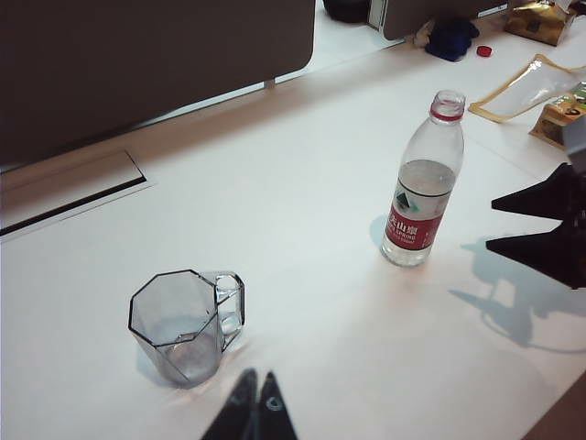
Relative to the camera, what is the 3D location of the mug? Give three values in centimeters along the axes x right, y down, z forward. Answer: (-12.5, 10.7, 45.6)
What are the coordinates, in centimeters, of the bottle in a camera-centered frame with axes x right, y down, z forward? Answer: (13.8, -7.2, 43.1)
